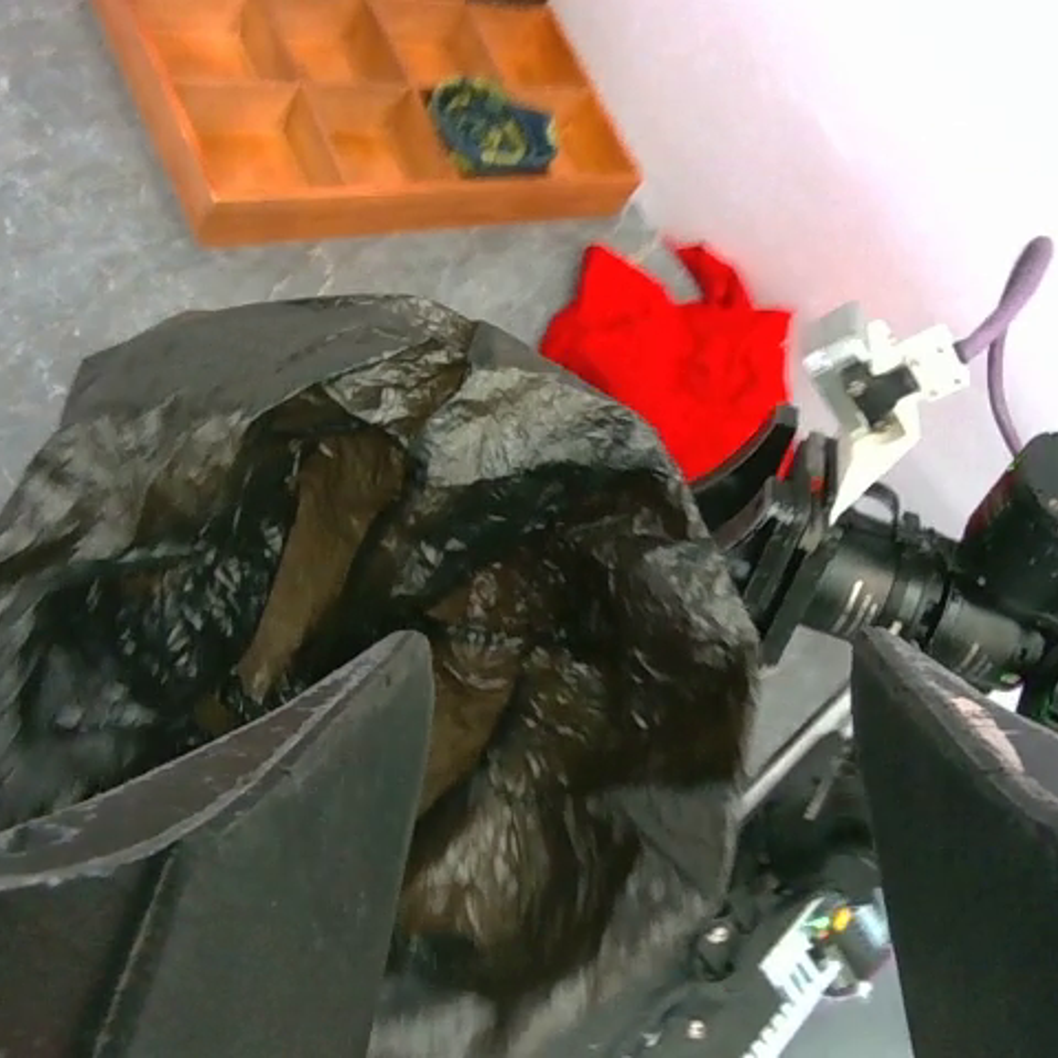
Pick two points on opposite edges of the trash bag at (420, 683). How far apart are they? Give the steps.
Physical span: about 21.1 cm
Edge pixels: (12, 497), (734, 827)
Span in the image = sqrt((734 - 12)^2 + (827 - 497)^2) = 794 px
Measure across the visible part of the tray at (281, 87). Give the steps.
Physical span: about 34.8 cm
Edge pixels: (146, 123), (611, 123)
Span in the image = 611 - 146 = 465 px
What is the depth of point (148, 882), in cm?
6.5
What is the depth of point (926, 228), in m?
0.714
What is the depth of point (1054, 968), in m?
0.074
